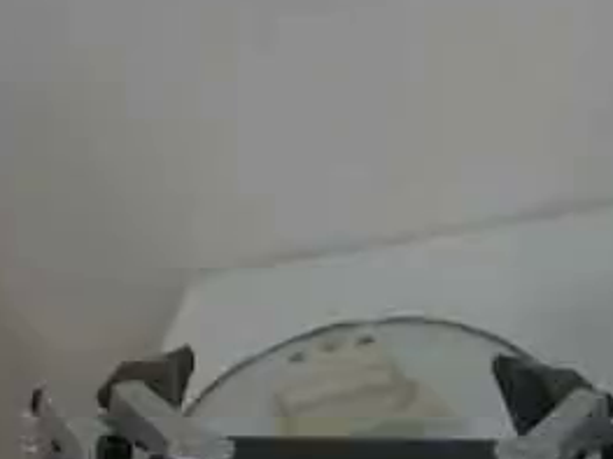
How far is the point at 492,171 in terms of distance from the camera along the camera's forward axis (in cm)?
73.5

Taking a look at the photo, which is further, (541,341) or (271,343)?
(271,343)

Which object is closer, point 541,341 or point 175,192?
point 541,341

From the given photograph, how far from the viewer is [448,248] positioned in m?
0.736

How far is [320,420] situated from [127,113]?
377 mm

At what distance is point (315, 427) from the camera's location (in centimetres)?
50.8

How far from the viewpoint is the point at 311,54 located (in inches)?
27.50

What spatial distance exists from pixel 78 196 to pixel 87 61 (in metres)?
0.145

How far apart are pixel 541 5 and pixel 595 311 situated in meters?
0.267

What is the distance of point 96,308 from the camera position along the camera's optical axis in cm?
84.6

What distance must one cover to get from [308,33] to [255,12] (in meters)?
0.052

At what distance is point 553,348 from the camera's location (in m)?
0.567

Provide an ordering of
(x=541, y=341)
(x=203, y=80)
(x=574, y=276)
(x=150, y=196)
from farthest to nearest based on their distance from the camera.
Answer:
(x=150, y=196) > (x=203, y=80) > (x=574, y=276) > (x=541, y=341)

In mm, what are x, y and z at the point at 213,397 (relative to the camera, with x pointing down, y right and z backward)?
(129, -72, -608)

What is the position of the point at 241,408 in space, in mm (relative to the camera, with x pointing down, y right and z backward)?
(132, -48, -580)

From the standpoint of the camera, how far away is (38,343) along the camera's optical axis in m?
0.874

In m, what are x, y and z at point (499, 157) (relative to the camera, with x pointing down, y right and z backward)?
(-0.070, 0.184, -0.728)

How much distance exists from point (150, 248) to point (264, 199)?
0.136 m

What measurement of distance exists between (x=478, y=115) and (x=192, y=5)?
0.282 m

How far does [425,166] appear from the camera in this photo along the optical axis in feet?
2.423

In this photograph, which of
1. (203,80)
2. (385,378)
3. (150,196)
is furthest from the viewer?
(150,196)

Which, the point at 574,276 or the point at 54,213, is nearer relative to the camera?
the point at 574,276

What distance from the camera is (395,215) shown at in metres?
0.765
